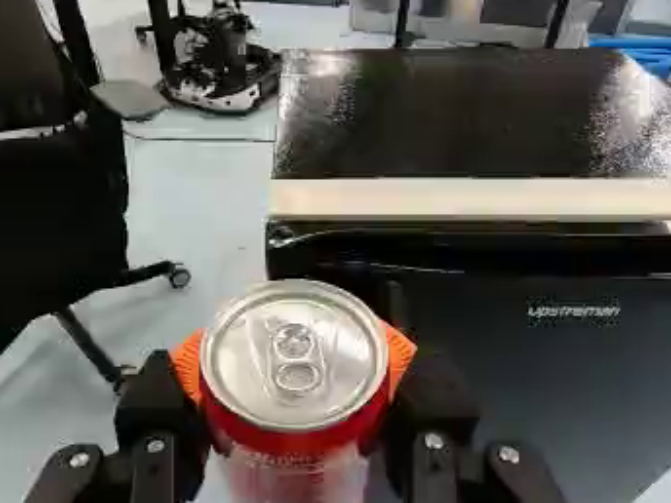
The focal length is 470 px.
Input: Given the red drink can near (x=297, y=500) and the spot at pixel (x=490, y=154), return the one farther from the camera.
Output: The spot at pixel (x=490, y=154).
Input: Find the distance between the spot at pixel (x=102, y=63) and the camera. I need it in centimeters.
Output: 282.9 cm.
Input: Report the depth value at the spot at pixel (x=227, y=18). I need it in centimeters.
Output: 222.7 cm.
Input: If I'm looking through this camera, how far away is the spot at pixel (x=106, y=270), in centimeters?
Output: 79.0 cm.
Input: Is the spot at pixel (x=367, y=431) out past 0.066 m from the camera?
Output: Yes.
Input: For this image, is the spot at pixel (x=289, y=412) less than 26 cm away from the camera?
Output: Yes.
